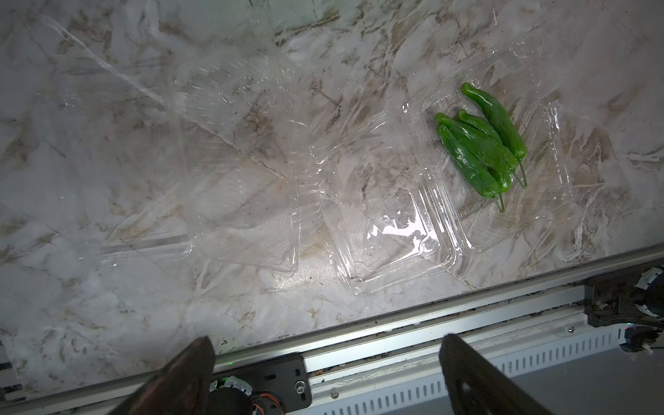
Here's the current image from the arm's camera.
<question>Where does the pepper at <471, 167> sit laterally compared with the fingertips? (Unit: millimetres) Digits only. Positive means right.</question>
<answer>+164</answer>
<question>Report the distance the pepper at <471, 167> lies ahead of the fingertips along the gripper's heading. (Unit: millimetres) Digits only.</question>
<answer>199</answer>
